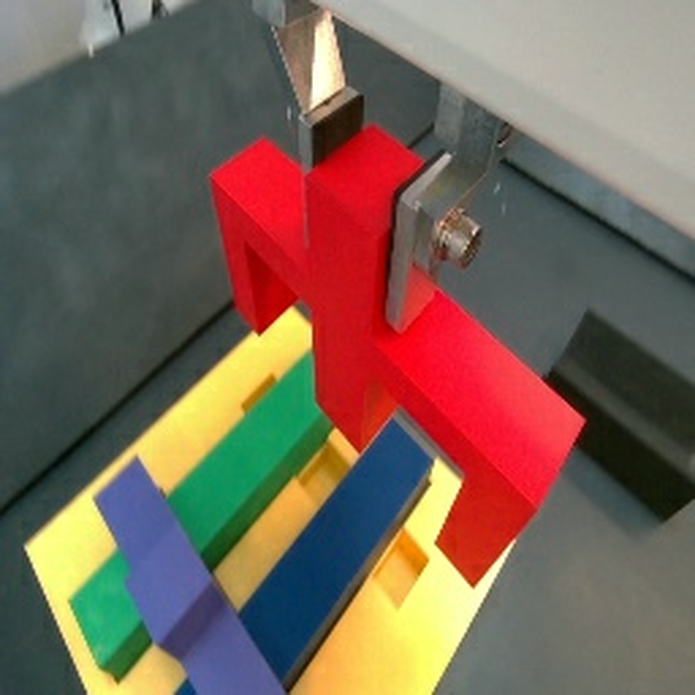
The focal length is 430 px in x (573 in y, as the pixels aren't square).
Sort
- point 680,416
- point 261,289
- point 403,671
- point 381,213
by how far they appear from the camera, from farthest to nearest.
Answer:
point 680,416
point 403,671
point 261,289
point 381,213

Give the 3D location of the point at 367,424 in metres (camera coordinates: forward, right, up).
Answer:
(0.182, 0.012, -0.024)

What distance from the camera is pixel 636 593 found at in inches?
12.46

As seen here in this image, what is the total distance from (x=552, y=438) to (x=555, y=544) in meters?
0.25

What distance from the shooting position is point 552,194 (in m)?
0.54

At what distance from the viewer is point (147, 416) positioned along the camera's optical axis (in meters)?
0.39

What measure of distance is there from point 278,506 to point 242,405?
0.07 metres

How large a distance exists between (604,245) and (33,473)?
607 millimetres

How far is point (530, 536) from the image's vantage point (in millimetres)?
337

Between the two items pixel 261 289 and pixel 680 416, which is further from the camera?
pixel 680 416

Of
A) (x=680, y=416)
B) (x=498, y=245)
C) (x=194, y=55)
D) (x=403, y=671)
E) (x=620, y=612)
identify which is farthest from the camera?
(x=498, y=245)

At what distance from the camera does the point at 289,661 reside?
22.3 centimetres

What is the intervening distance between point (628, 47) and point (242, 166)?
153 millimetres

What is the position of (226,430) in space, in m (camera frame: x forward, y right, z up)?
(0.319, -0.084, -0.045)

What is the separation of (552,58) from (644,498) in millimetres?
377

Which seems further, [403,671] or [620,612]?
[620,612]

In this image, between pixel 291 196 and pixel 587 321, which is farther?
pixel 587 321

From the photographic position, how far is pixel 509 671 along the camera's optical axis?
0.960 feet

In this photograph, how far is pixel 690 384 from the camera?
360 mm

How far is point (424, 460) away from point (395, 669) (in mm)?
94

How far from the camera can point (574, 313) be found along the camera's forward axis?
1.459ft

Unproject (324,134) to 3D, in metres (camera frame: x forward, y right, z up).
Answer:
(0.128, -0.005, 0.049)

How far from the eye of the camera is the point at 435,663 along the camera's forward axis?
24.7cm
